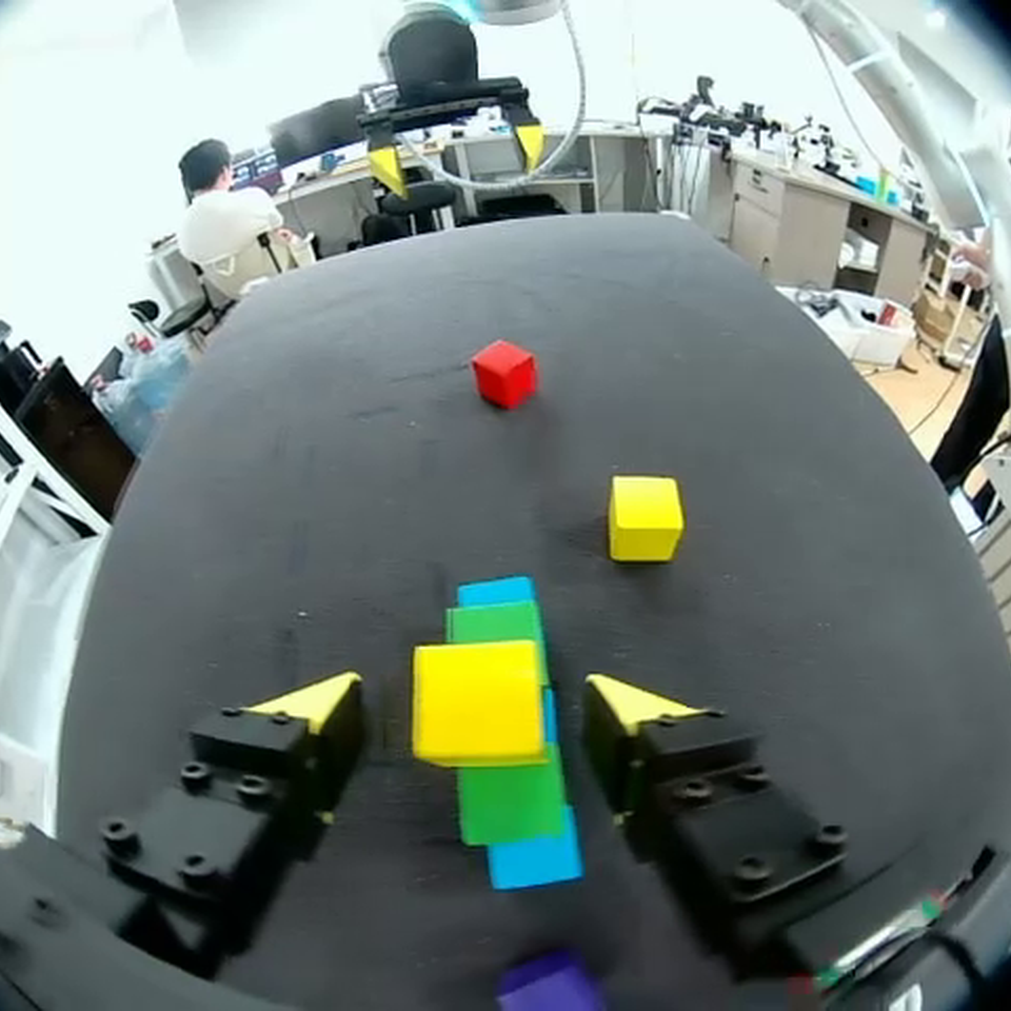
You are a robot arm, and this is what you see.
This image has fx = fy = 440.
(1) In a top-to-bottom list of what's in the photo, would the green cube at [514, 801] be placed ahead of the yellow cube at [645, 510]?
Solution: no
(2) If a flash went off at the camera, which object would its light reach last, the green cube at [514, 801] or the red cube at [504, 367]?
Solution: the red cube
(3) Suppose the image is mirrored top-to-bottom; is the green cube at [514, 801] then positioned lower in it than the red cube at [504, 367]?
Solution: no
